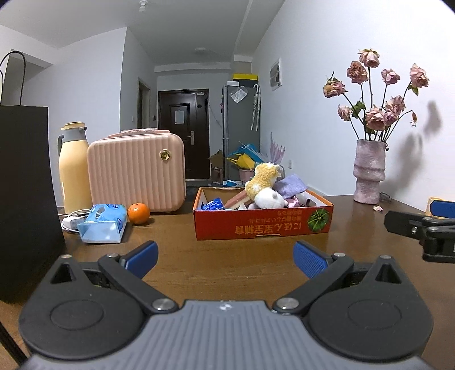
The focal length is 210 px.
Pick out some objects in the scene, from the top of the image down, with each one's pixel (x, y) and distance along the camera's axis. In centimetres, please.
dried pink rose: [369, 57], 46.1 cm
dried pink rose: [358, 74], 48.8 cm
dried pink rose: [389, 76], 43.4 cm
dried pink rose: [333, 87], 49.1 cm
dried pink rose: [396, 105], 49.1 cm
dried pink rose: [345, 112], 67.9 cm
gray refrigerator: [237, 117], 308.5 cm
dried pink rose: [375, 118], 48.7 cm
dried pink rose: [390, 118], 51.6 cm
pink ceramic vase: [369, 162], 63.9 cm
pink suitcase: [146, 166], 57.5 cm
purple cloth: [291, 185], 53.0 cm
yellow plush toy: [259, 189], 51.6 cm
blue tissue pack: [217, 204], 52.0 cm
orange fruit: [138, 213], 52.9 cm
blue tissue pack: [104, 223], 41.2 cm
red cardboard box: [217, 224], 45.4 cm

